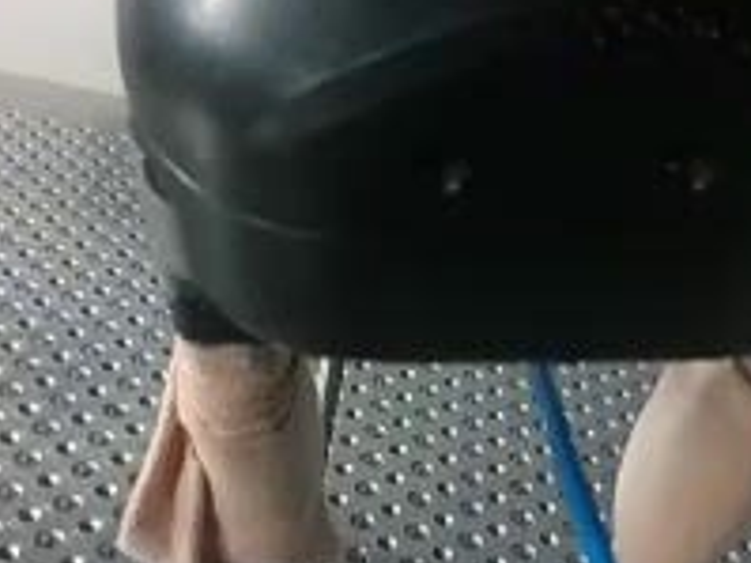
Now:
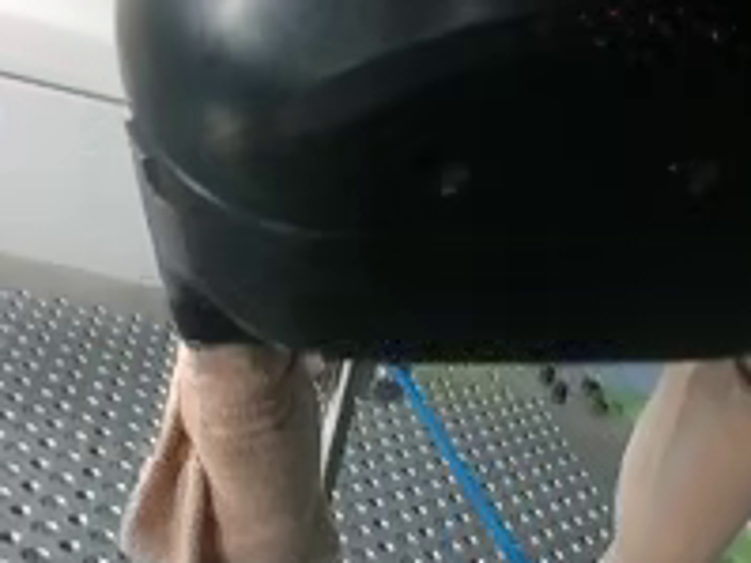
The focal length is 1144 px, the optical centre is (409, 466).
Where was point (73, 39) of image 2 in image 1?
out of view
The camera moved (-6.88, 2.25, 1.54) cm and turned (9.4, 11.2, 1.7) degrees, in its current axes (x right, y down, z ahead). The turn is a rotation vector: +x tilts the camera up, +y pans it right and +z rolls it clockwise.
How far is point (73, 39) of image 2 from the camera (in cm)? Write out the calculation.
Same point in image 1: out of view, so can't triangulate
Estimated depth ~ 103.7 cm
